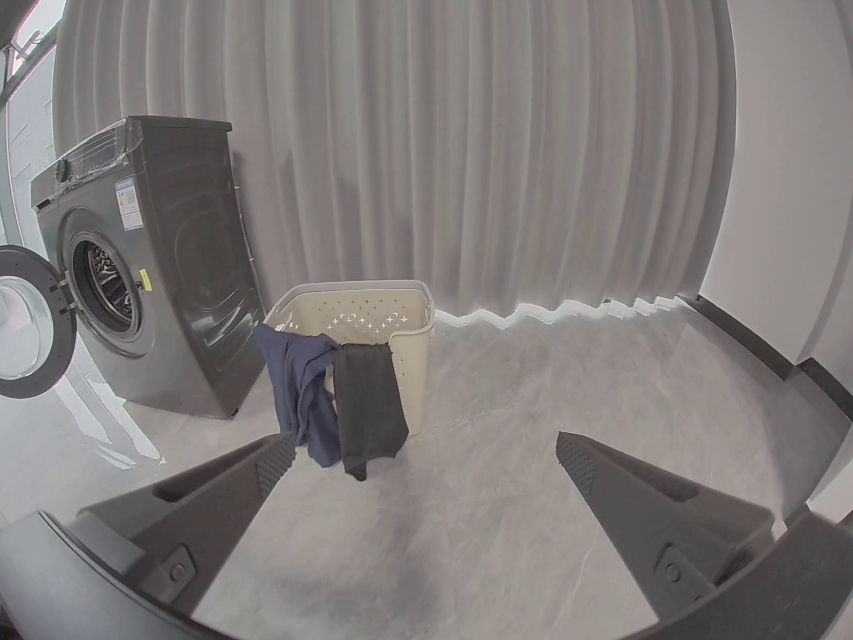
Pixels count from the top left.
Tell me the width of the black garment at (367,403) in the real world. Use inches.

5.6 inches

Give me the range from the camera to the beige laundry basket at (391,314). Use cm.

78.9 centimeters

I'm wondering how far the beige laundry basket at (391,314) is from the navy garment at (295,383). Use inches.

13.3 inches

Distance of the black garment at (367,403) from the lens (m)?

0.549 meters

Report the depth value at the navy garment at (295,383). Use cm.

52.6 centimeters

